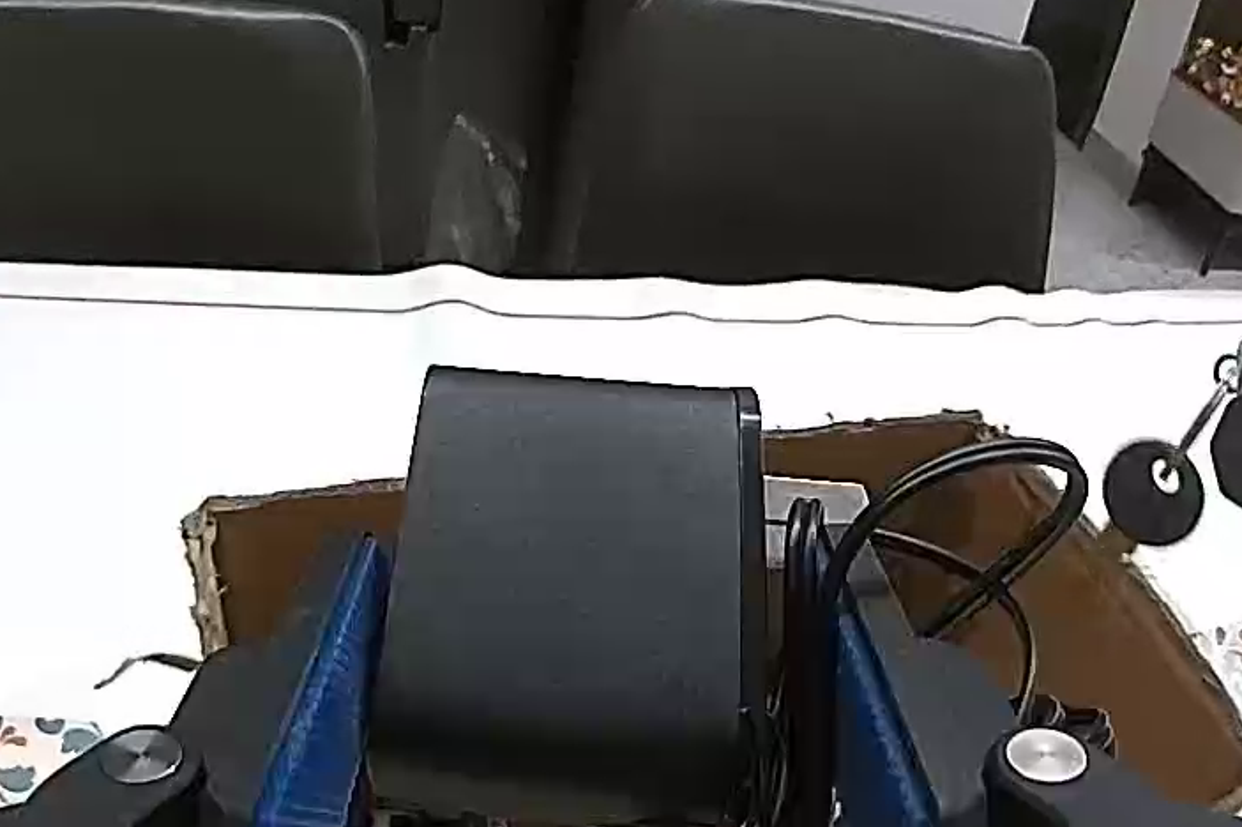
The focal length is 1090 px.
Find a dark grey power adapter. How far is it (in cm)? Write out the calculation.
Position in the image: (578, 603)
Endpoints: (391, 587), (765, 614)
Size in pixels = sqrt((765 - 391)**2 + (614 - 587)**2) = 375 px
Real size ~ 3.7 cm
Depth = focal length * real size / size in pixels = 1090 * 3.7 / 375 = 10.8 cm
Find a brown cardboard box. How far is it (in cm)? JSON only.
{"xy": [1108, 642], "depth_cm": 26.5}
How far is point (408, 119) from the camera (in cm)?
173.2
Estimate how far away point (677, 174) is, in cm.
79.7
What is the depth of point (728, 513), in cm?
11.1
